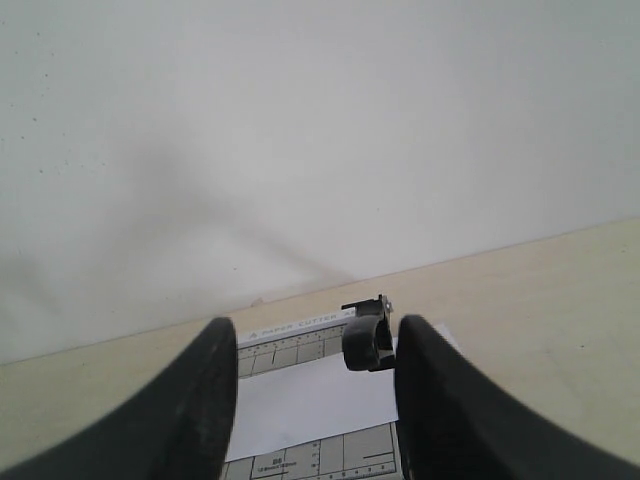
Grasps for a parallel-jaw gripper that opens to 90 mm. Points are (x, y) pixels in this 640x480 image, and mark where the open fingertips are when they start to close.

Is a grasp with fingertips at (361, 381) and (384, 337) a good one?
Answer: No

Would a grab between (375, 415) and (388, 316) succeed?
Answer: Yes

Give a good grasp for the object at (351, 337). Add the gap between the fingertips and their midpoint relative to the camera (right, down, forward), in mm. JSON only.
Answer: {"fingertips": [[341, 363], [406, 353]], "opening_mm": 39, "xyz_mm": [32, 82, 289]}

